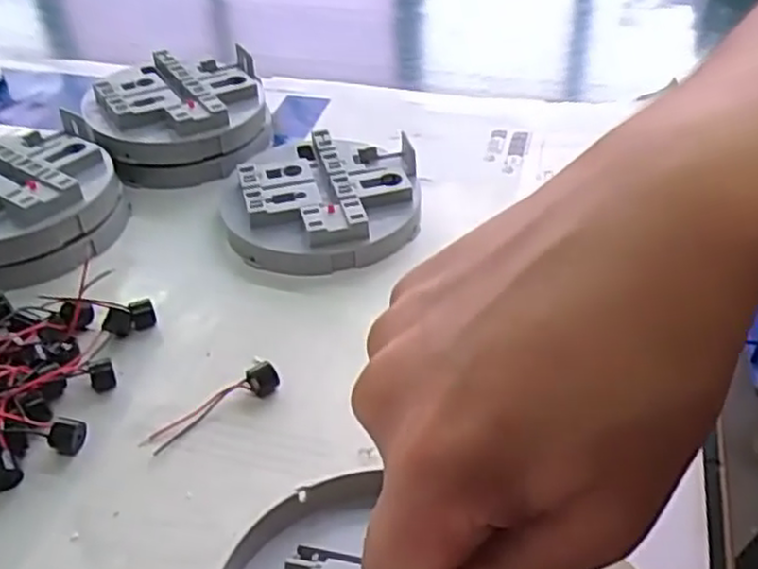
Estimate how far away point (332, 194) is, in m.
0.373
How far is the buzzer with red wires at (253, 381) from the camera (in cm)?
28.9
